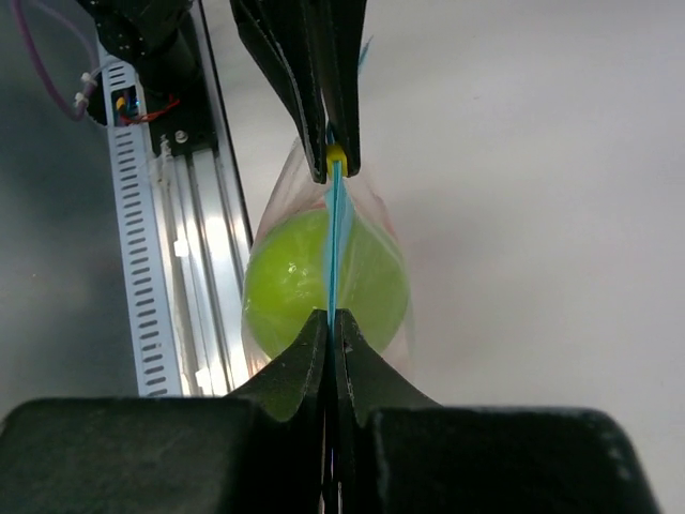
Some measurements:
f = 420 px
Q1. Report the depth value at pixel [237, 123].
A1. 18.3 inches

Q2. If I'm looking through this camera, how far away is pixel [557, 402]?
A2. 14.4 inches

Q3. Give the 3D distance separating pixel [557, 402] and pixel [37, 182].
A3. 22.3 inches

